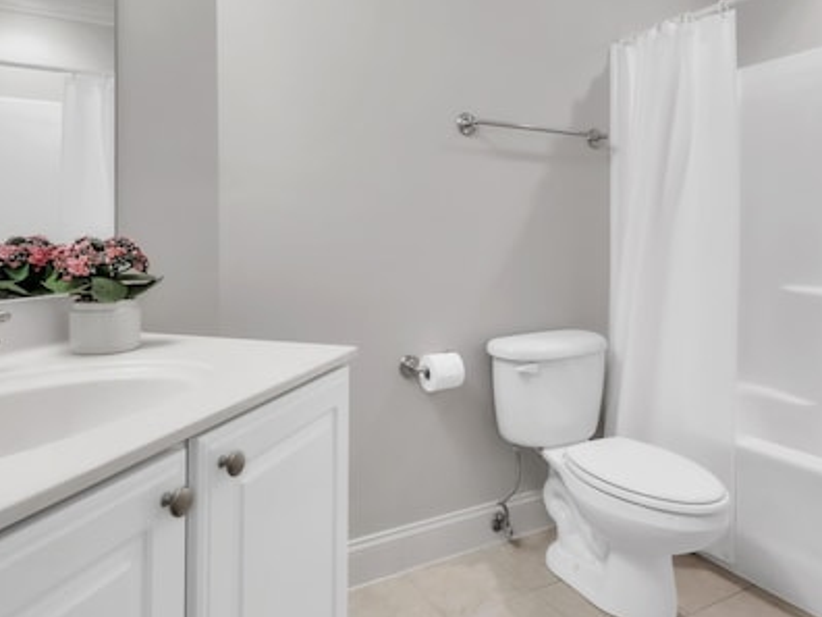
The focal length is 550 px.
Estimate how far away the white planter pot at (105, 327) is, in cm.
114.6
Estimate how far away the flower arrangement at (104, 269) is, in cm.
116.4
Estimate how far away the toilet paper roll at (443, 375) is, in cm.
168.0
